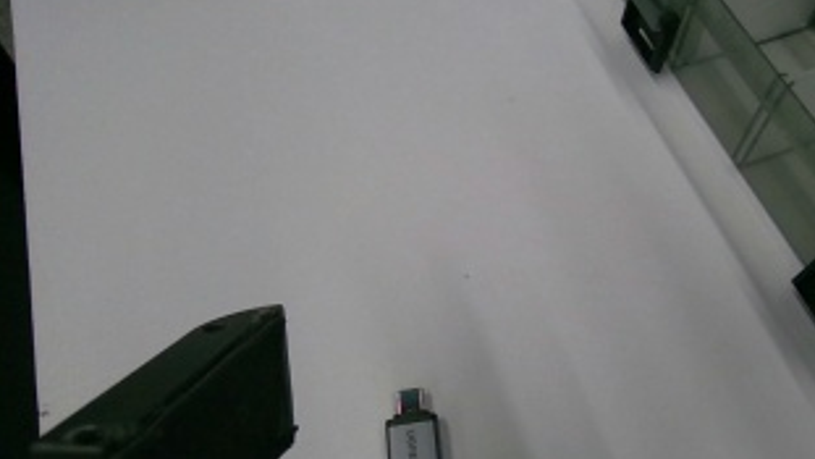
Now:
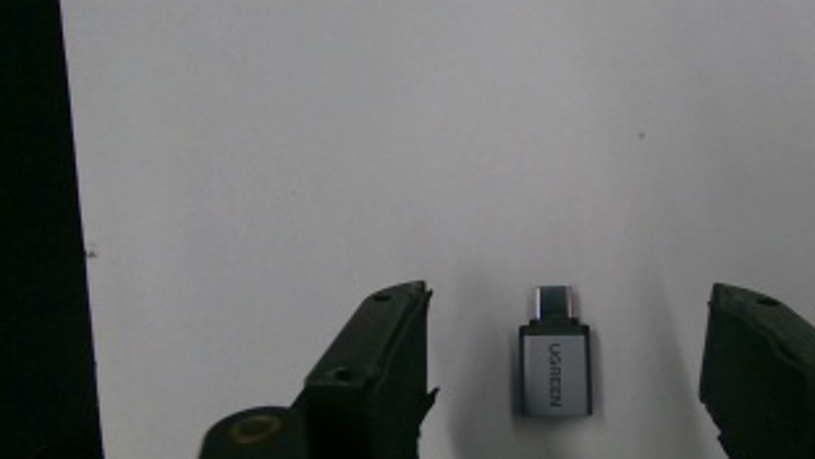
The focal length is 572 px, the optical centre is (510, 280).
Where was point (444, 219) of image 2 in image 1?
[328, 350]
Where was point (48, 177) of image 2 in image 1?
[8, 355]
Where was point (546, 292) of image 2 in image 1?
[404, 394]
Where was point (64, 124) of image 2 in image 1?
[24, 313]
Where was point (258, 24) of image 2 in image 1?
[184, 226]
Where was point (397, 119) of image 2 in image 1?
[290, 283]
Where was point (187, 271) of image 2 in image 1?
hidden
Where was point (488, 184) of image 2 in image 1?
[359, 322]
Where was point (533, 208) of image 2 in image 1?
[393, 335]
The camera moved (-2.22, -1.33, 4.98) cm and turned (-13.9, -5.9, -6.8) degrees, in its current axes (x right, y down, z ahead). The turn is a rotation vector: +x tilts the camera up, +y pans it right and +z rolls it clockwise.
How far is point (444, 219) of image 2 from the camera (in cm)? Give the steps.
Match in image 1: (328, 350)
Lens distortion: small
With the camera's turn undone = (328, 350) rotated by (13.9, 5.9, 6.8) degrees = (392, 193)
Disparity in x = 392 − 444 = -52 px
Pixels from centre = 392 − 510 = -118 px
Depth = (focal length × move right − pixels from centre × move ahead) / disparity = (572 × (-2.22) − (-118) × 4.98) / (-52) = (-1269.84 − (-587.64)) / (-52) = -682.2 / (-52) = 13.1 cm
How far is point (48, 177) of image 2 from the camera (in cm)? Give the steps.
Match in image 1: (8, 355)
Lens distortion: small
With the camera's turn undone = (8, 355) rotated by (13.9, 5.9, 6.8) degrees = (103, 163)
Disparity in x = 103 − 48 = 55 px
Pixels from centre = 103 − 510 = -407 px
Depth = (focal length × move right − pixels from centre × move ahead) / disparity = (572 × (-2.22) − (-407) × 4.98) / 55 = (-1269.84 − (-2026.86)) / 55 = 757.02 / 55 = 13.8 cm
